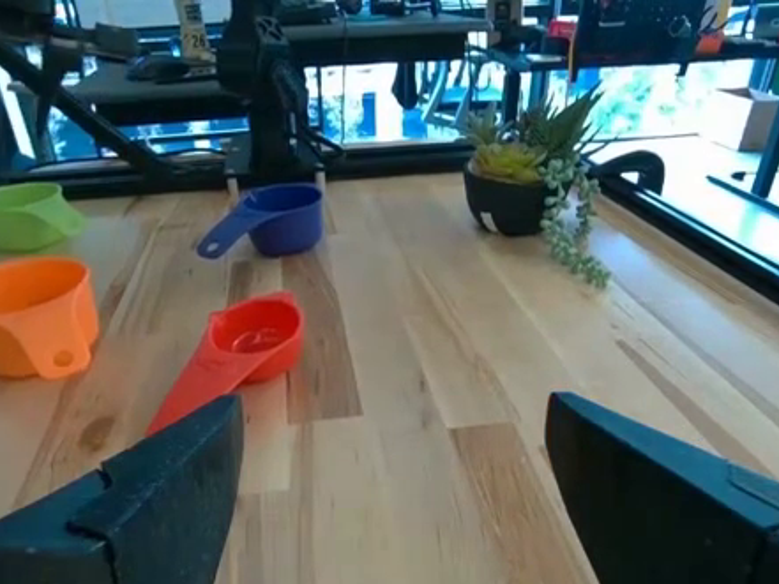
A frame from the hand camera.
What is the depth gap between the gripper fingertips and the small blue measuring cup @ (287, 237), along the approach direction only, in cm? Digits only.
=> 41.1
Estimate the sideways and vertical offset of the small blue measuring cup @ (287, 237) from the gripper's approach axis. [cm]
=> 6.4 left, 5.6 down
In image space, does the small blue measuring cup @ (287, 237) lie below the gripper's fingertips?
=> no
